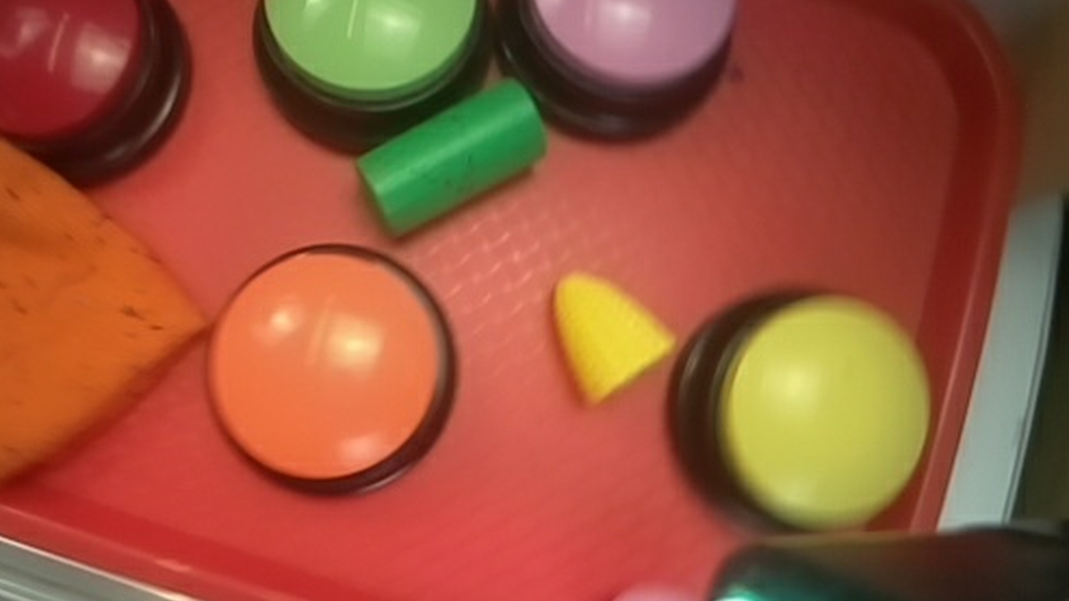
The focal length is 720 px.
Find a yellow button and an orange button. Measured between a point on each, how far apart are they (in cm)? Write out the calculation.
Yellow button: pixel (825, 393), depth ≈ 22.3 cm
Orange button: pixel (332, 365), depth ≈ 22.1 cm
Difference in the image plane ≈ 15.5 cm
Depth difference = 22.3 - 22.1 = 0.2 cm
Straight-line distance = √(difference in the image plane² + depth difference²) = √(15.5² + 0.2²) = 15.5 cm
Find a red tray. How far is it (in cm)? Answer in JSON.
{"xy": [848, 159], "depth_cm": 26.6}
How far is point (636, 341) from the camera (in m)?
0.231
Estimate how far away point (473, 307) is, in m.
0.258
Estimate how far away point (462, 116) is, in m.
0.232
